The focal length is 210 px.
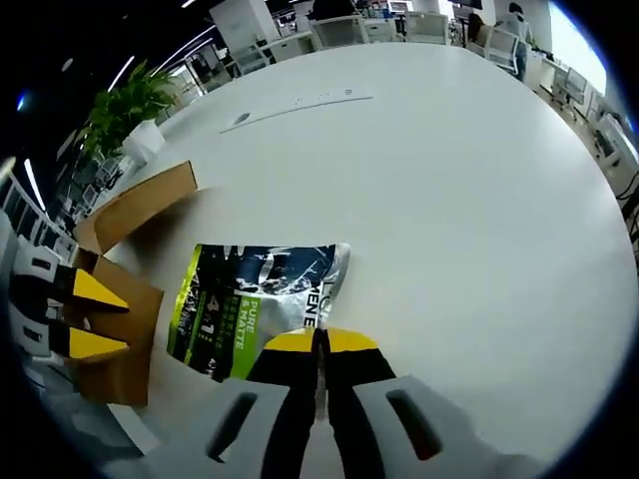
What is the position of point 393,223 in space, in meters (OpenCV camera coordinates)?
(0.056, -0.010, 0.153)

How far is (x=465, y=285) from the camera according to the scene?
114 mm

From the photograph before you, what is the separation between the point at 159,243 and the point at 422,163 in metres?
0.34

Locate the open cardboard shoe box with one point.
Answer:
(136, 321)

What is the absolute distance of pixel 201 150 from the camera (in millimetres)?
339

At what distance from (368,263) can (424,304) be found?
48 millimetres

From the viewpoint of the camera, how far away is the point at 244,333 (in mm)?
137

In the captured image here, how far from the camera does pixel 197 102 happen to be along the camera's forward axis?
0.75m

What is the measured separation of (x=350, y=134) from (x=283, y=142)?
8.9 centimetres

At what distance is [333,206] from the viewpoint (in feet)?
0.58

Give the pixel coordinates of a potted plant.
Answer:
(135, 105)

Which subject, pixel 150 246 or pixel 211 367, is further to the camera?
pixel 150 246

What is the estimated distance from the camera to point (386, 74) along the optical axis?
0.31m

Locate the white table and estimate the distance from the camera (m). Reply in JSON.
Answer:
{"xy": [449, 200], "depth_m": 0.148}

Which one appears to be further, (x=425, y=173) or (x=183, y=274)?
(x=183, y=274)

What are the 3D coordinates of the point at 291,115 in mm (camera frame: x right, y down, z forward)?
(-46, -192, 292)

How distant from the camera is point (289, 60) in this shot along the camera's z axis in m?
0.62

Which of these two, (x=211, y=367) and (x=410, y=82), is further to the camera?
(x=410, y=82)

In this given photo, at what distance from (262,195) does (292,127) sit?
12.8 centimetres

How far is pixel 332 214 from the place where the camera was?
17.2cm
